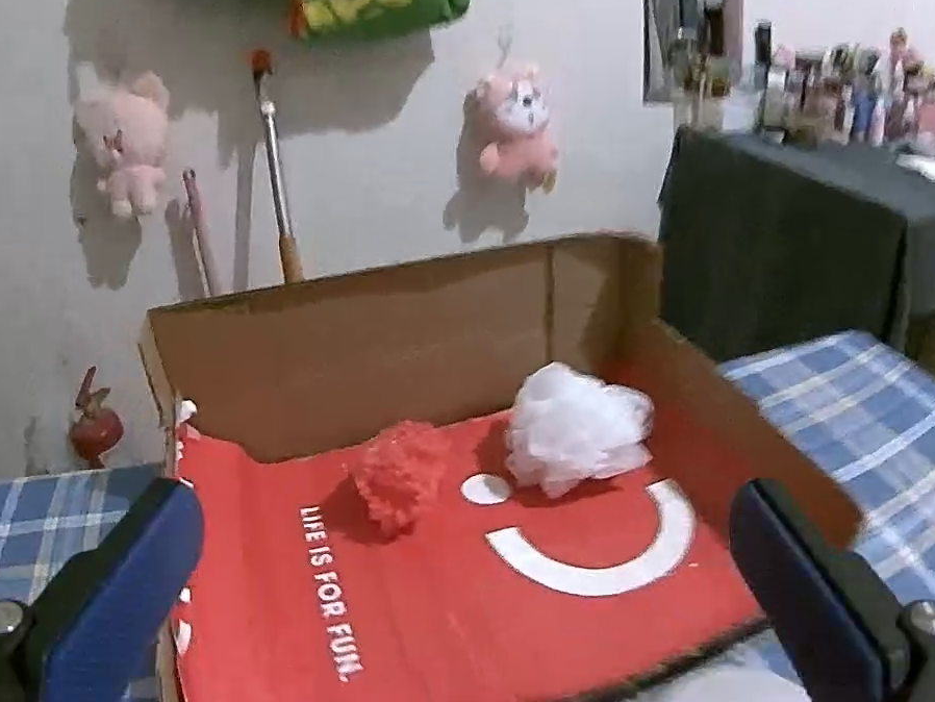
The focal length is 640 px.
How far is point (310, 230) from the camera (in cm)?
128.0
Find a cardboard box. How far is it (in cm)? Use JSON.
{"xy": [303, 369], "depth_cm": 43.3}
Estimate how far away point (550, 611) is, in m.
0.328
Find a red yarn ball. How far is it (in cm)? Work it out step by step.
Position in the image: (401, 462)
Edge pixels: (362, 497), (450, 452)
Size in pixels = √((450 - 362)² + (497 - 452)²) = 99 px
True size ≈ 6.3 cm
Distance from the camera = focal length × true size / size in pixels = 640 × 6.3 / 99 = 40.7 cm
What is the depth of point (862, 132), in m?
1.347
